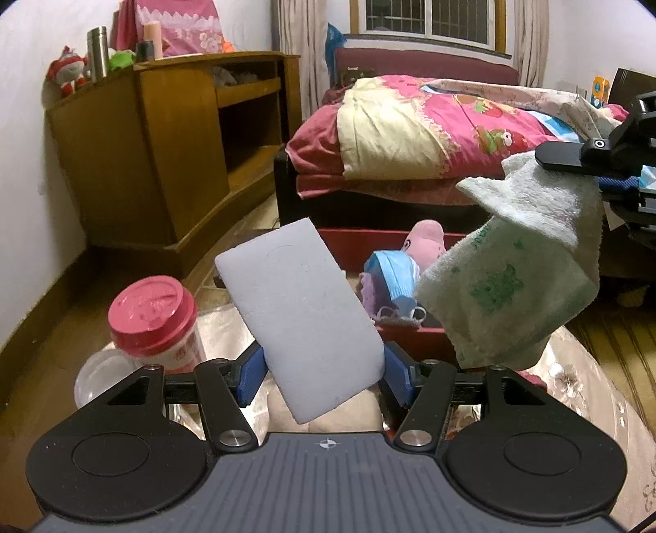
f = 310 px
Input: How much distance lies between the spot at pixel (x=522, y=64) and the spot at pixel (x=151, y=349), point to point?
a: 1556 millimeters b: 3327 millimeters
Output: b
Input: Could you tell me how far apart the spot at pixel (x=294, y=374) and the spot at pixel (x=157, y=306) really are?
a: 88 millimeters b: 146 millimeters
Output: b
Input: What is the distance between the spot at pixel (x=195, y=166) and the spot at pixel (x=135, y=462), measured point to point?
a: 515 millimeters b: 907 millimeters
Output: b
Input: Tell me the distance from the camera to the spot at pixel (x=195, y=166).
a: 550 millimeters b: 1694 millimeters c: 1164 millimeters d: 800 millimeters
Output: d
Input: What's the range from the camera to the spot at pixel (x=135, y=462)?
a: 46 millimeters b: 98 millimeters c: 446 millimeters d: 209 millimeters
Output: a
